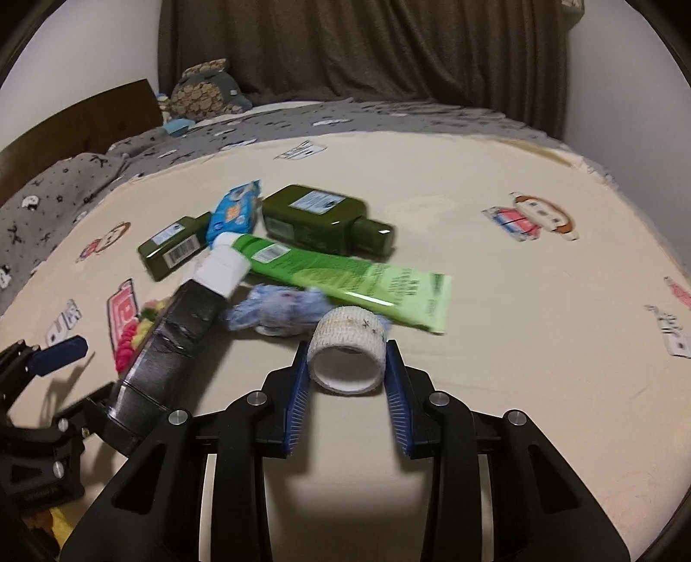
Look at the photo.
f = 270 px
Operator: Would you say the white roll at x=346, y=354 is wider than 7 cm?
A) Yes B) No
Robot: B) No
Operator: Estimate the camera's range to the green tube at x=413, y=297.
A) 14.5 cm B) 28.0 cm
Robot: A) 14.5 cm
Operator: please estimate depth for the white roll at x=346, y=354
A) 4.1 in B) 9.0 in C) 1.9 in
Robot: A) 4.1 in
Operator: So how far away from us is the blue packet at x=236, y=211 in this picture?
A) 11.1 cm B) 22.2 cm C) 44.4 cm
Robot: B) 22.2 cm
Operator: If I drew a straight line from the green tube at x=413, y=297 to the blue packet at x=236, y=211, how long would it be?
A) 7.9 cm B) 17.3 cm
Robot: B) 17.3 cm
